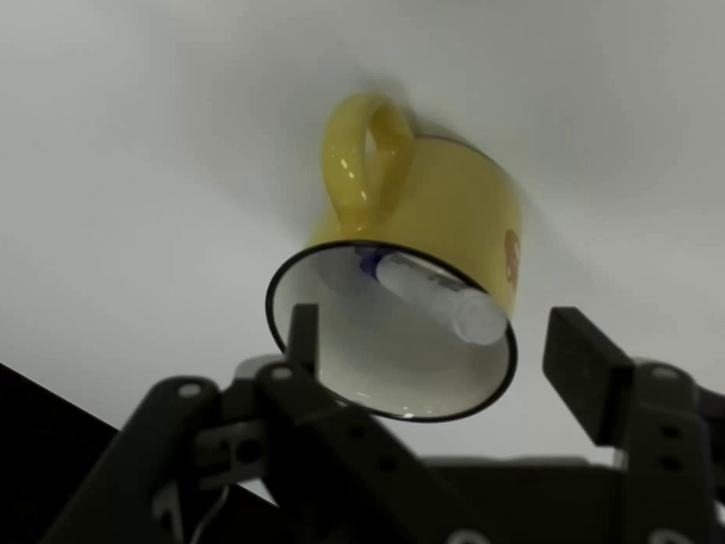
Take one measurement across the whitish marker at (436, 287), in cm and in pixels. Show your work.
Actual size ≈ 1.5 cm
Edges: (422, 310), (445, 275)
Size in the image = √((445 - 422)² + (310 - 275)²) = 42 px
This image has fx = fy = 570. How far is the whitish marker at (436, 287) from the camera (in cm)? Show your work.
Distance from the camera = focal length · actual size / size in the image = 570 · 1.5 / 42 = 20.4 cm
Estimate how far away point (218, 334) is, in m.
0.40
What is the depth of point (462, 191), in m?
0.22
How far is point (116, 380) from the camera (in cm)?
50.4
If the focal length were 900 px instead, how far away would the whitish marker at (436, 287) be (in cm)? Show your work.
Distance from the camera = focal length · actual size / size in the image = 900 · 1.5 / 42 = 32.1 cm
